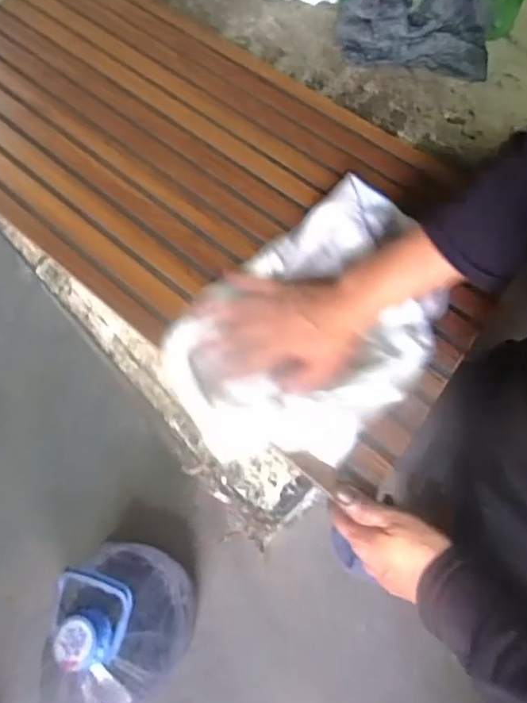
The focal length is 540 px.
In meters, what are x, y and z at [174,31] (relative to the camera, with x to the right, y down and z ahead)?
(-0.122, -0.437, 0.659)

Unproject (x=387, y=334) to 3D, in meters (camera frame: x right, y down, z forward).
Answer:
(0.118, -0.024, 0.523)

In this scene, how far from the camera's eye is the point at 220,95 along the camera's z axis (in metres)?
0.624

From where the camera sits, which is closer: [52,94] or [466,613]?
[466,613]

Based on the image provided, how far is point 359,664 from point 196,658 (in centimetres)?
32.1

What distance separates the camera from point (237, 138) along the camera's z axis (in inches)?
23.87

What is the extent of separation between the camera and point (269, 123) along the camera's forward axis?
612mm

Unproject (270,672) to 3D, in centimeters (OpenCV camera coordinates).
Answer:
(1.3, 59.9, 122.8)

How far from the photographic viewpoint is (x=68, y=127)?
60.8 cm

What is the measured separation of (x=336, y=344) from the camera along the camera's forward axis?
0.500 metres

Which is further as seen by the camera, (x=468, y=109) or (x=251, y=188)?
(x=468, y=109)

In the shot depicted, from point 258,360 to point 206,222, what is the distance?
170 millimetres

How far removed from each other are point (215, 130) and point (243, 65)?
12.1cm

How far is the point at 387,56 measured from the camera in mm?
656

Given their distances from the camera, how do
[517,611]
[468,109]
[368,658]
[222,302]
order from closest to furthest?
[517,611] → [222,302] → [468,109] → [368,658]

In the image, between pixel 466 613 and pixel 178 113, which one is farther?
pixel 178 113

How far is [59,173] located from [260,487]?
1.315ft

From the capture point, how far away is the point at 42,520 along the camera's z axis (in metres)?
1.309

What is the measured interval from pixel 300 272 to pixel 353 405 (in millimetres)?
137

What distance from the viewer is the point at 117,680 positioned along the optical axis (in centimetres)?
87.9

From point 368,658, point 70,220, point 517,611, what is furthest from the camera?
point 368,658

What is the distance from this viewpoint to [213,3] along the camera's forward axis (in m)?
0.693

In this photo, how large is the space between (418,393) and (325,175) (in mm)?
255
